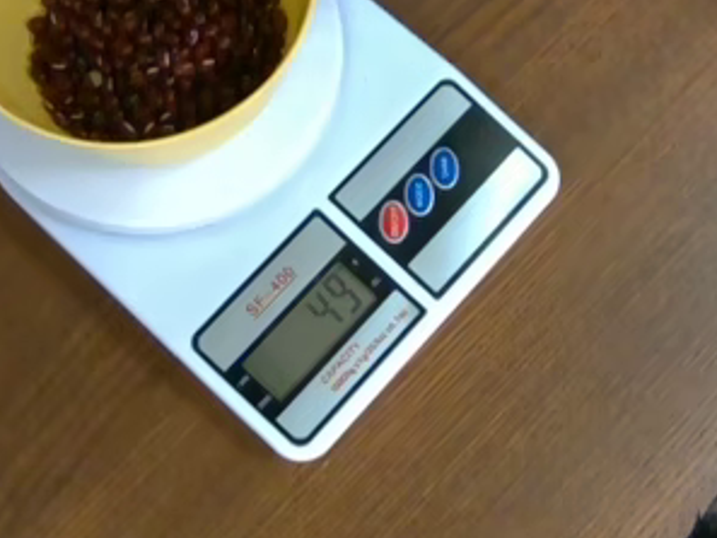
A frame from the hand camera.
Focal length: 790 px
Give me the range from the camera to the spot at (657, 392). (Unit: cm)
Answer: 30.2 centimetres
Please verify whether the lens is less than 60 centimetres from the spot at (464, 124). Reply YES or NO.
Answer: YES
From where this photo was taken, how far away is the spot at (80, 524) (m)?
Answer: 0.283 metres
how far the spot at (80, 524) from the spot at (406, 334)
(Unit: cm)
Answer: 13.8 centimetres
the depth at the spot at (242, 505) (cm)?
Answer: 28.7 centimetres
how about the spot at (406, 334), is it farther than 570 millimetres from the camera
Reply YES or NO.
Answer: NO
